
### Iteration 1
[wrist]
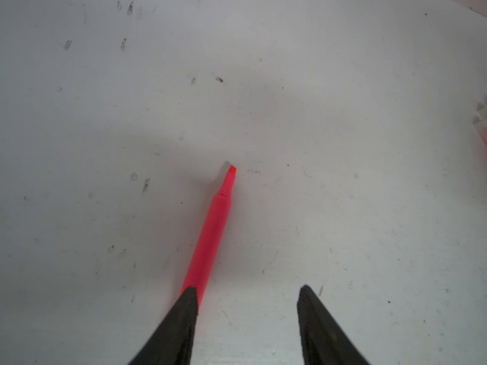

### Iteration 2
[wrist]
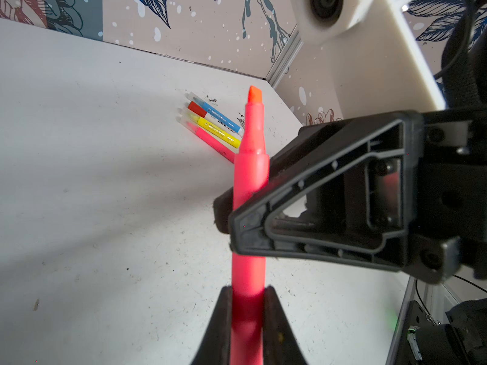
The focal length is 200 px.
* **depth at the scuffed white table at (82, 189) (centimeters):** 24
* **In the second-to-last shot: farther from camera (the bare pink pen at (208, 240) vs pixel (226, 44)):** pixel (226, 44)
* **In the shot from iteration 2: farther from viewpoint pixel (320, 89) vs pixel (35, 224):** pixel (320, 89)
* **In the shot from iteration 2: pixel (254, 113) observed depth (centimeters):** 9
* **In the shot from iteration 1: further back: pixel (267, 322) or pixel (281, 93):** pixel (281, 93)
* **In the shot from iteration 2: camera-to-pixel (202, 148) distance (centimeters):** 38
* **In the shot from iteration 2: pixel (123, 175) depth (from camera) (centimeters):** 27
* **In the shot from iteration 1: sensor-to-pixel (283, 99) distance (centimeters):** 20
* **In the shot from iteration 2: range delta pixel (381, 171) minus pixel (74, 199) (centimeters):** -14
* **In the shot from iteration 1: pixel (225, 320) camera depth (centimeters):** 15
